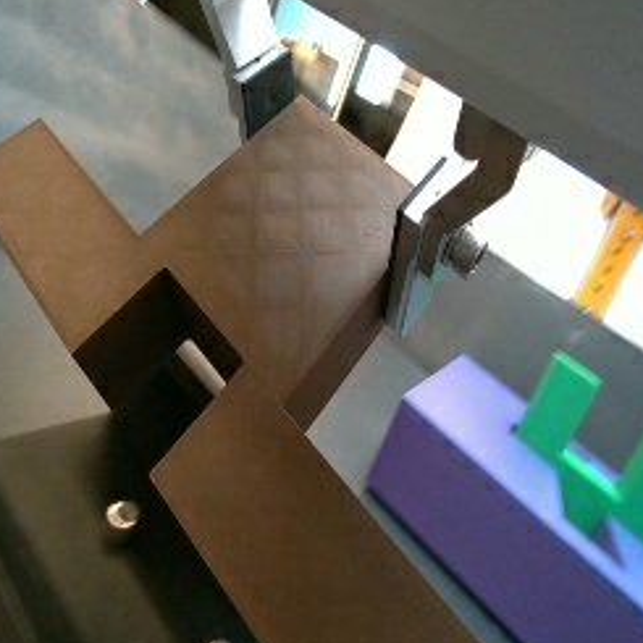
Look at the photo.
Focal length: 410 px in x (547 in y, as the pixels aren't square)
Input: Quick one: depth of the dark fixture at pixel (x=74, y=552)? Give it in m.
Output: 0.129 metres from the camera.
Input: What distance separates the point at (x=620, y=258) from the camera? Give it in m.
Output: Estimated at 0.507 metres.
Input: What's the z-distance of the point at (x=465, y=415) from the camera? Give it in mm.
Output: The depth is 281 millimetres.
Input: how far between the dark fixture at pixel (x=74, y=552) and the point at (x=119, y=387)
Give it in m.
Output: ~0.044 metres
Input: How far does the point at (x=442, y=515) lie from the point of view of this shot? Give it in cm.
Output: About 23.7 centimetres.
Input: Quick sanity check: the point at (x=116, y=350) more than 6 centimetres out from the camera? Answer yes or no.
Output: yes
